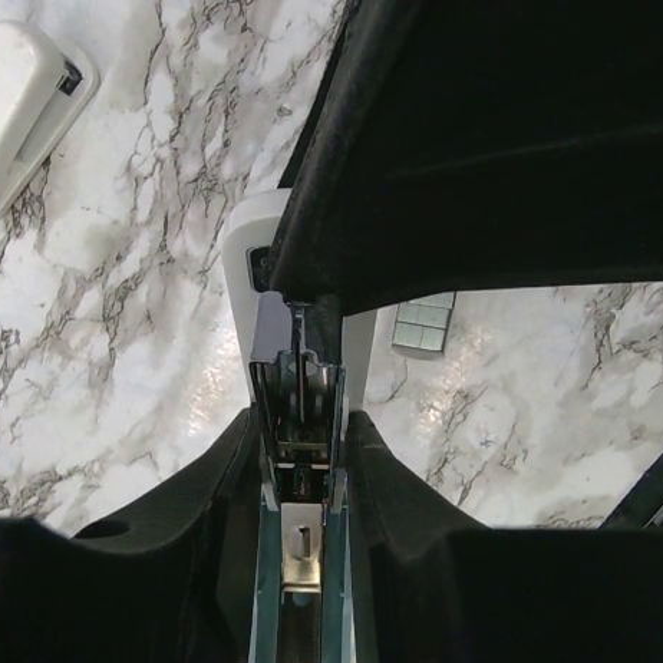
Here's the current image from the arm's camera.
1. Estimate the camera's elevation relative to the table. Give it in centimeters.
The camera is at 30.1 cm.
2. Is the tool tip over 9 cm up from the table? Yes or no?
Yes.
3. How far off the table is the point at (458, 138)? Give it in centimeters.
Its height is 22.8 cm.
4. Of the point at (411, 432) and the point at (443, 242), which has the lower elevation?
It's the point at (411, 432).
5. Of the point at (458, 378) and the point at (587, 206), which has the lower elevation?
It's the point at (458, 378).
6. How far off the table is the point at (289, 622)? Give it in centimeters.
Its height is 17.4 cm.
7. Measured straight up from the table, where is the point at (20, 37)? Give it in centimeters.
It's 5.1 cm up.
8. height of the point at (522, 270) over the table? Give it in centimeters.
Its height is 21.6 cm.
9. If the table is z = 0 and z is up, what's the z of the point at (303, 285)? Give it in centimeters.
Its height is 20.5 cm.
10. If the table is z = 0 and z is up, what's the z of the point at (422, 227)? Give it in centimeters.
It's 21.7 cm up.
